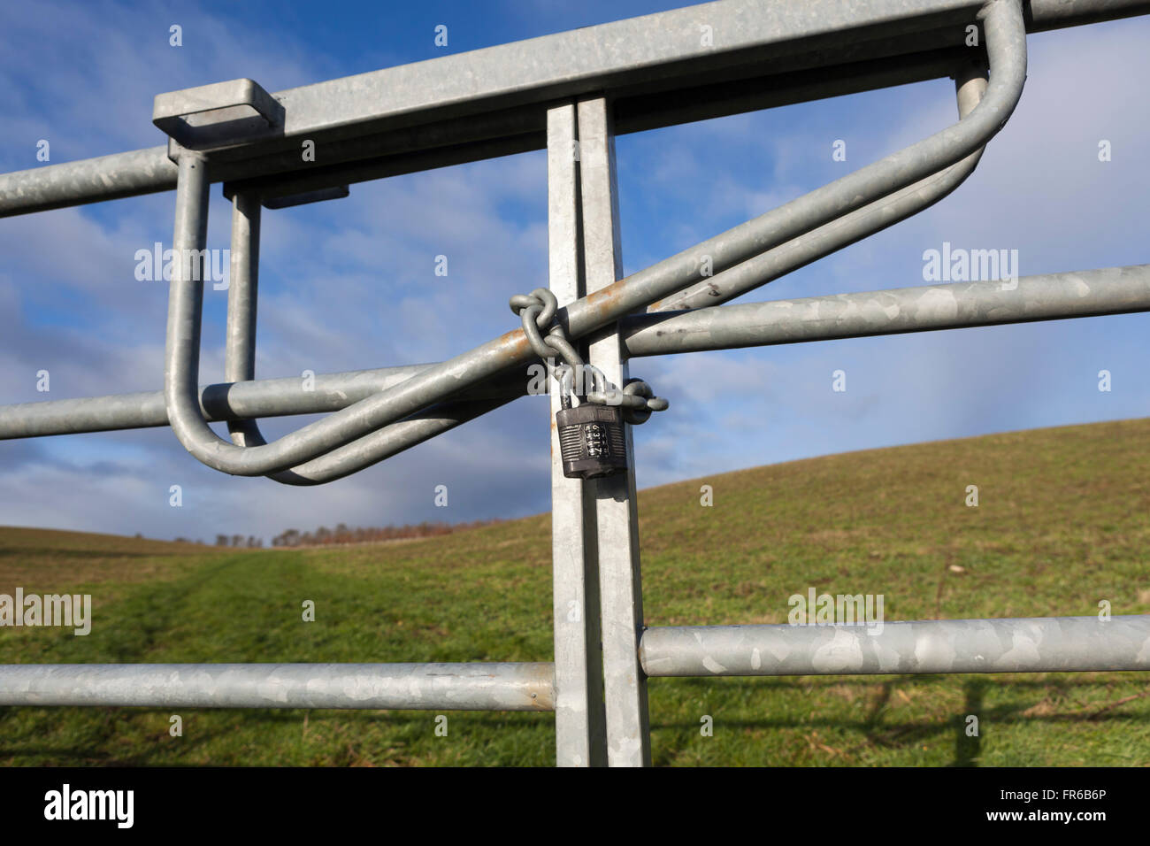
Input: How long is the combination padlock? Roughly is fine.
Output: roughly 78 millimeters
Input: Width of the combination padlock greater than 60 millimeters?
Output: no
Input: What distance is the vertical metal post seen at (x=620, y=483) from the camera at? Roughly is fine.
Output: roughly 581 millimeters
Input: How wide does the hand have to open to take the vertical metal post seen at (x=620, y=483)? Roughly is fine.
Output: roughly 33 millimeters
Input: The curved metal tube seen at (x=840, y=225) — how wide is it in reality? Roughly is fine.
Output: roughly 23 millimeters
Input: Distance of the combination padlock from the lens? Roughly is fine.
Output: roughly 549 millimeters
